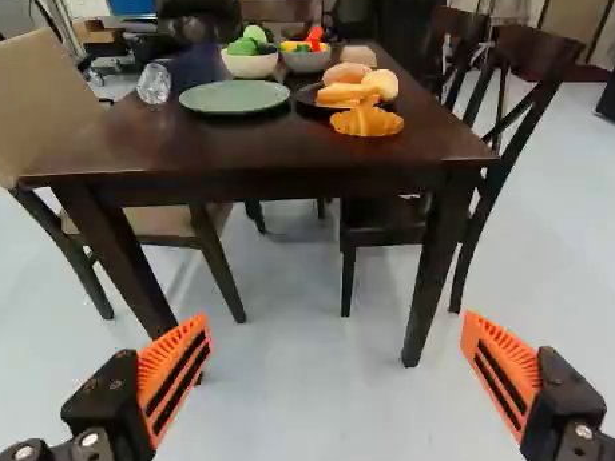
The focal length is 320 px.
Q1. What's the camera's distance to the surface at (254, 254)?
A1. It's roughly 144.0 cm from the lens.

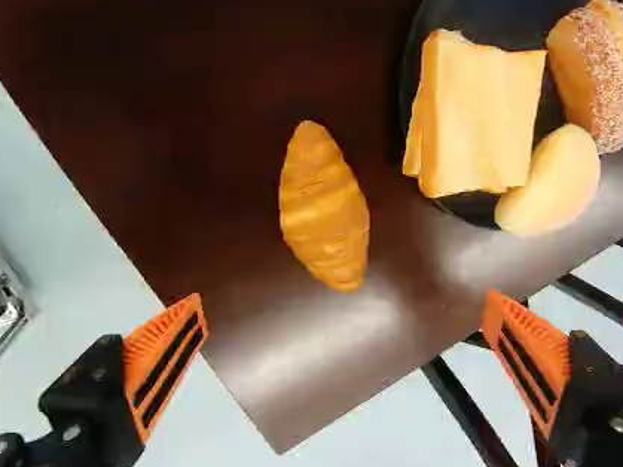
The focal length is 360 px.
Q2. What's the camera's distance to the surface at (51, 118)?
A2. It's roughly 23.6 cm from the lens.

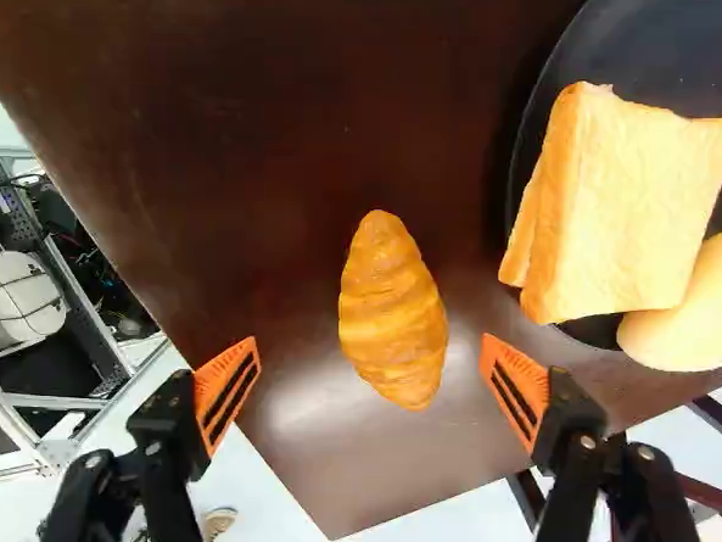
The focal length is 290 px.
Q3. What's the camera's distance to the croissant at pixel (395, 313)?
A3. It's roughly 15.7 cm from the lens.

